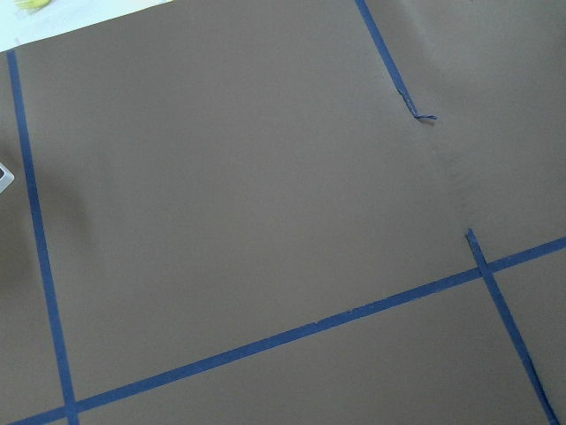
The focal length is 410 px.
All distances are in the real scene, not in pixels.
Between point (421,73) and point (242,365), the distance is 35.1 cm.
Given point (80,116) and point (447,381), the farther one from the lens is point (80,116).
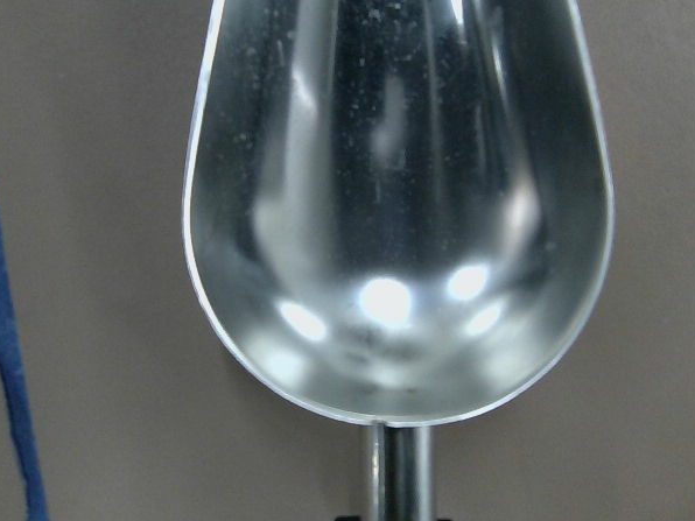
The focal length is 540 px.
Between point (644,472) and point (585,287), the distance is 8.4 cm.
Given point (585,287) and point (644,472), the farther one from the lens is point (644,472).
